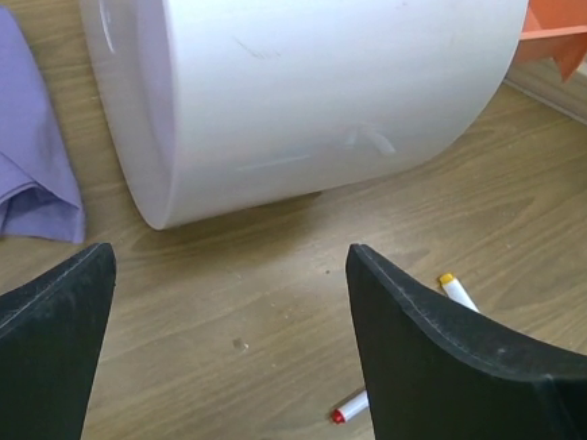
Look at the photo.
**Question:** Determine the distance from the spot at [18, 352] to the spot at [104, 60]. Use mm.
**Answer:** 264

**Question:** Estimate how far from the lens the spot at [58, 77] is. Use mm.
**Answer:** 385

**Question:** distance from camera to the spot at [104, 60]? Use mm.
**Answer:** 311

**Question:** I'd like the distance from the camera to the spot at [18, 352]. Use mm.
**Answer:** 87

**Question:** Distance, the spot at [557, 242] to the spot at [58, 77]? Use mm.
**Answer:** 451

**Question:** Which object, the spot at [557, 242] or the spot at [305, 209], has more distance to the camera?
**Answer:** spot at [557, 242]

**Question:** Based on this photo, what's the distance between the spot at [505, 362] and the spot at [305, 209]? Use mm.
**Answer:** 349

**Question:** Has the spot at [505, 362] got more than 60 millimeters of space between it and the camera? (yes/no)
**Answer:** Yes.

